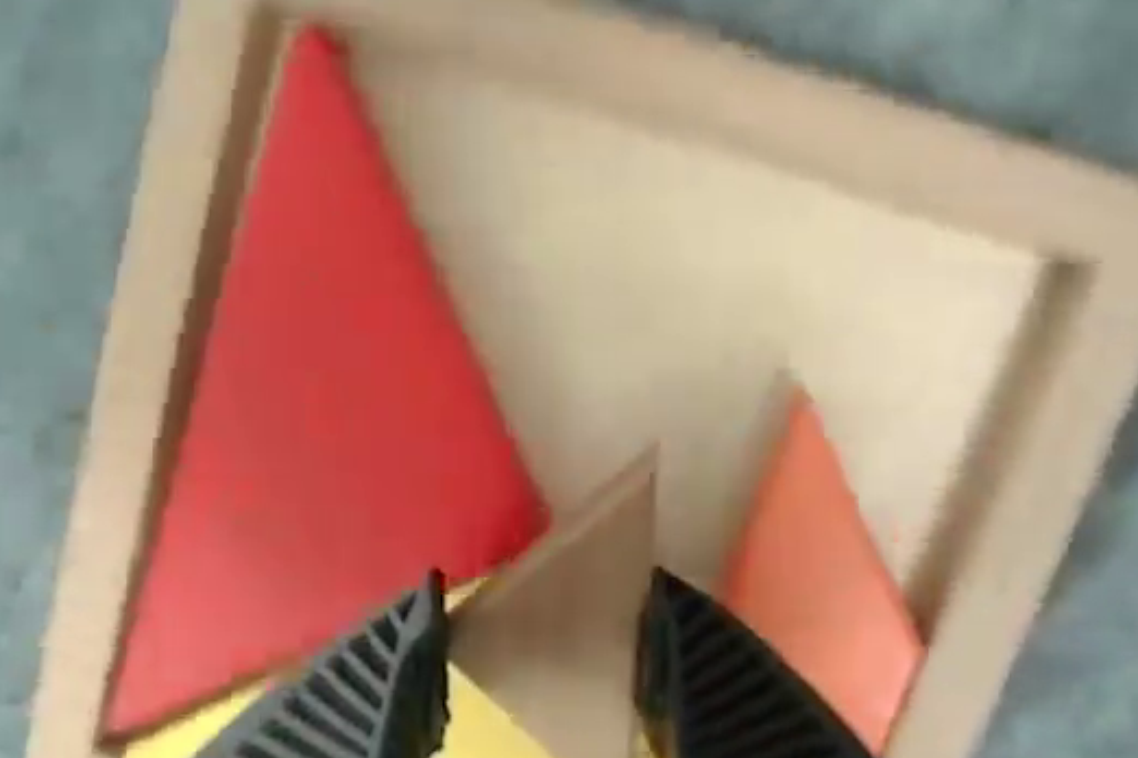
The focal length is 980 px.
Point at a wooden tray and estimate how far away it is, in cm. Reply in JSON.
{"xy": [1106, 388], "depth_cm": 11.3}
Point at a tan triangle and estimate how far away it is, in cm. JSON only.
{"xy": [576, 667], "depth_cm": 12.1}
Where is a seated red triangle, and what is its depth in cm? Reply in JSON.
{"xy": [339, 451], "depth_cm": 12.6}
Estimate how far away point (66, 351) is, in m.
0.139
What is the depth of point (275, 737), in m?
0.096
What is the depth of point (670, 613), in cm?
11.4
